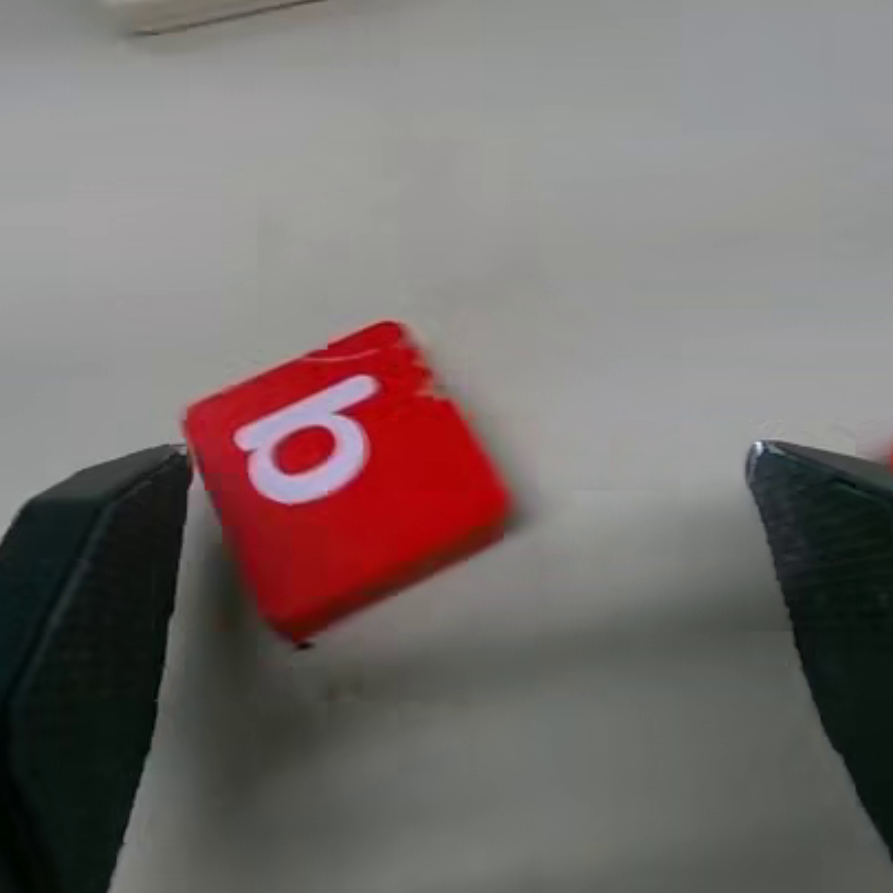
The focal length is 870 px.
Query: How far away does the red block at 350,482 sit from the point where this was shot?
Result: Roughly 10.6 cm.
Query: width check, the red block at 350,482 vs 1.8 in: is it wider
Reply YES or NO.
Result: NO.
